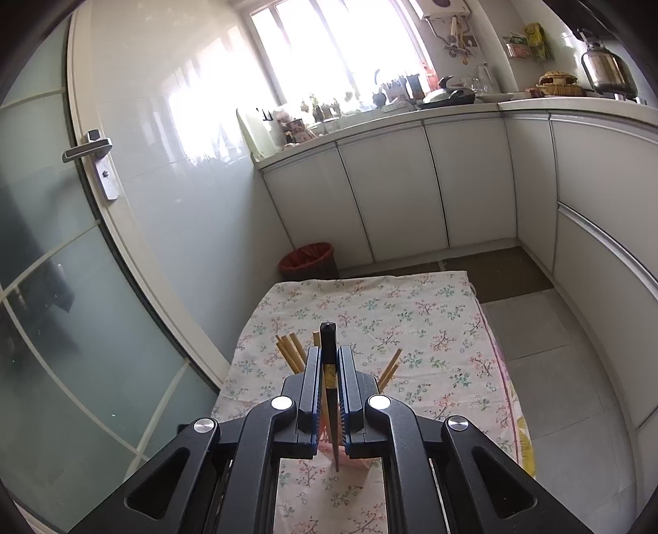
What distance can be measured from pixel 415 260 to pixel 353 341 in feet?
2.699

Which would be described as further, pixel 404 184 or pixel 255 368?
pixel 404 184

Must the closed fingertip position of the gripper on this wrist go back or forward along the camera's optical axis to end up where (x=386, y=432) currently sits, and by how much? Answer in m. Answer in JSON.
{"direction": "back", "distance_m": 0.064}

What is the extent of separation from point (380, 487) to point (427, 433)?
1.072 feet

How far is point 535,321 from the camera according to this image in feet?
2.307

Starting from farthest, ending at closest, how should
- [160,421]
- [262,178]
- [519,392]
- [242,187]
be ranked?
[262,178] > [242,187] > [519,392] > [160,421]

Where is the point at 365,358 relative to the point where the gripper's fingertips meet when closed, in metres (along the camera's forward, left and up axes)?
(0.377, -0.071, -0.107)

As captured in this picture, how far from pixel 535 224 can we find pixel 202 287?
1.295m

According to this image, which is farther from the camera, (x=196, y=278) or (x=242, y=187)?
(x=242, y=187)

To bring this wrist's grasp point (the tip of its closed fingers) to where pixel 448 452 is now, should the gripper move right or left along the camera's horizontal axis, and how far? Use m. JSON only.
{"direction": "right", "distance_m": 0.031}

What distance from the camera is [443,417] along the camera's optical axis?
1.101 feet

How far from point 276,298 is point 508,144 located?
1.175 m

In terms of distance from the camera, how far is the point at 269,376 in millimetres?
549

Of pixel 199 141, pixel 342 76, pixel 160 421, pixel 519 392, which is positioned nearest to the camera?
pixel 160 421

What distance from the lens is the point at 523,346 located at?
2.162 ft

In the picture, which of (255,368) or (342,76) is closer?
(255,368)

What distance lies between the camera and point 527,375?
0.572 metres

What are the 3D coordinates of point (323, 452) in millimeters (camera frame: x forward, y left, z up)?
(307, 11, -232)

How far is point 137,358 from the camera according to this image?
14.44 inches

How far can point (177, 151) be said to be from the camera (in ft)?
2.004

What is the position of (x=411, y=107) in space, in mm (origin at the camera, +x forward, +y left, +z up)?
(1078, -442, 997)

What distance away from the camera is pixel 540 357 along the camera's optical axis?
59.0 centimetres

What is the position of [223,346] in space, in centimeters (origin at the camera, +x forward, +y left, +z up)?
(72.8, 33.4, -17.9)

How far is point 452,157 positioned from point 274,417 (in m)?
1.166

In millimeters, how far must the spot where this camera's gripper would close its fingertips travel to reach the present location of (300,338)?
508

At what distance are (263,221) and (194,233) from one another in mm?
441

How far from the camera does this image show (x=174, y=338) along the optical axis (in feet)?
1.497
